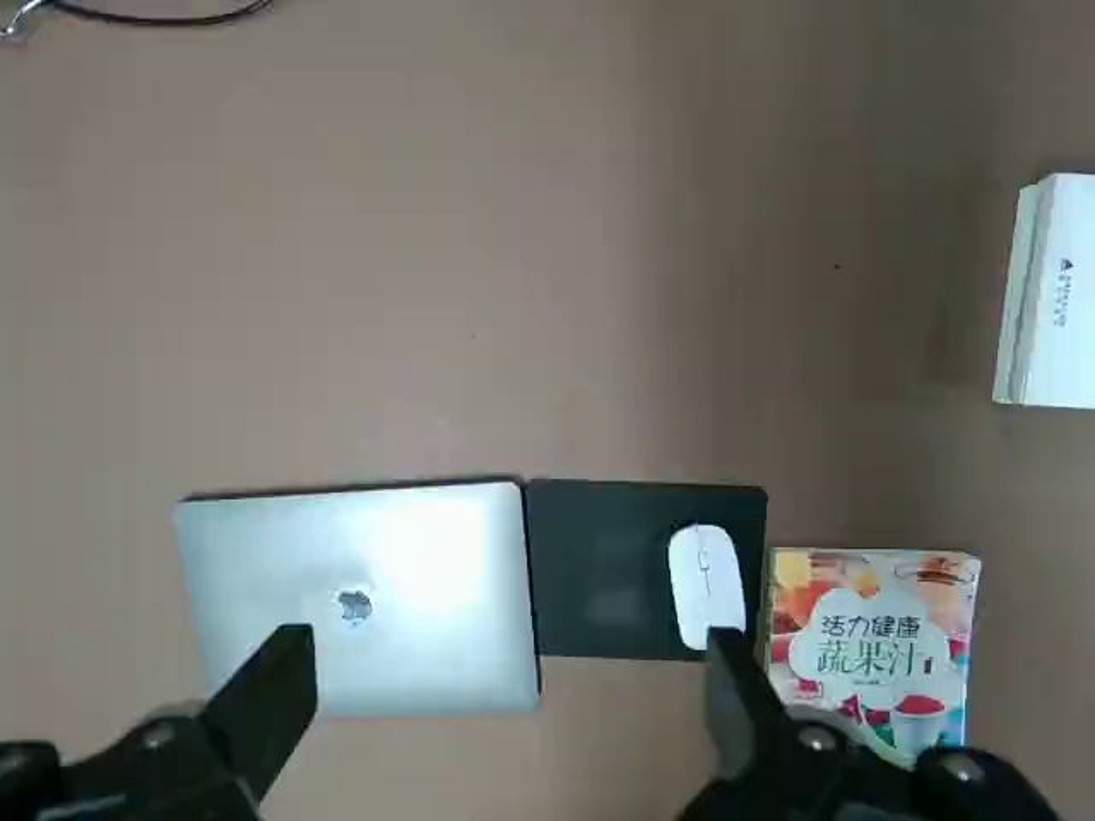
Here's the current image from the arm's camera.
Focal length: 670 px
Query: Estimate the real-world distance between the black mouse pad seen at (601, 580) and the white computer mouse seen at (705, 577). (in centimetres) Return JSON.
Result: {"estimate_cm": 8.9}
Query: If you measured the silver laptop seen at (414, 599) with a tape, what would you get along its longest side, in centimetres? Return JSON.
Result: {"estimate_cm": 30.3}
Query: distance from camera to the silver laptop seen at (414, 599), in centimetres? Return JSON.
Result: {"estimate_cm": 58.0}
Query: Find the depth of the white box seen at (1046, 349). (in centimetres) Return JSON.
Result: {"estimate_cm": 49.8}
